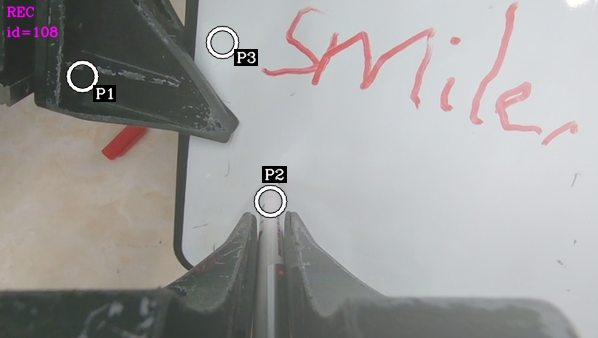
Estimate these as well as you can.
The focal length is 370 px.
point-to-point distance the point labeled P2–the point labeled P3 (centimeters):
7.8
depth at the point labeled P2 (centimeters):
17.1
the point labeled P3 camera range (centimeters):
17.2
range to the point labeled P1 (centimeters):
15.9
